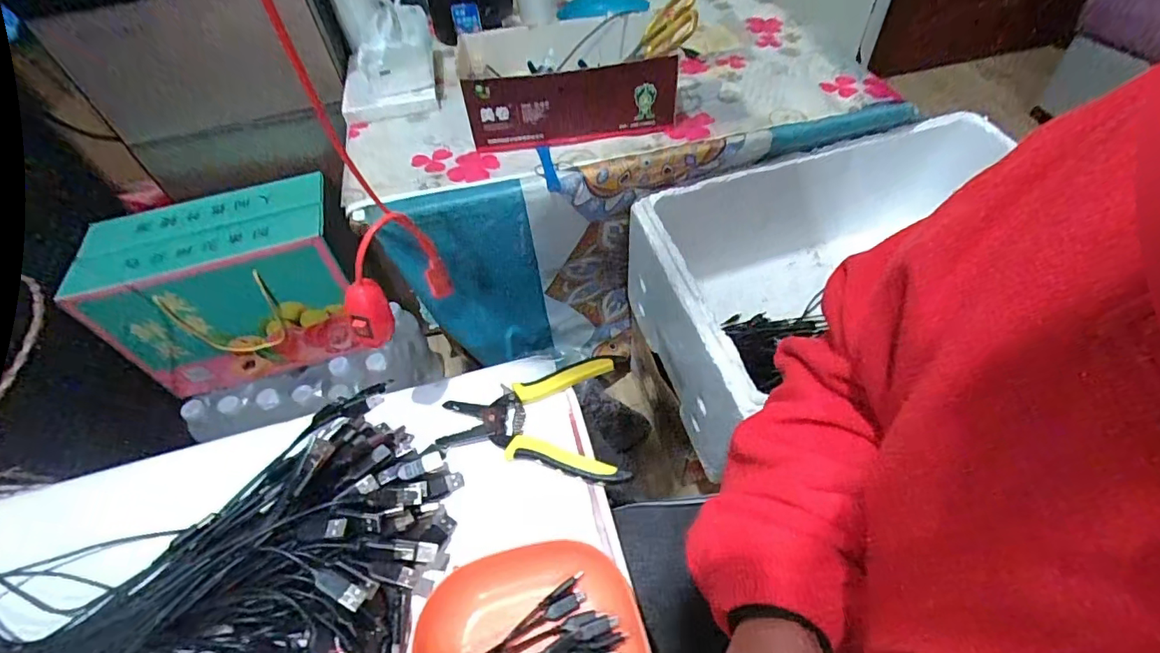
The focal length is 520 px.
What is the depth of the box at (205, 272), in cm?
79.0
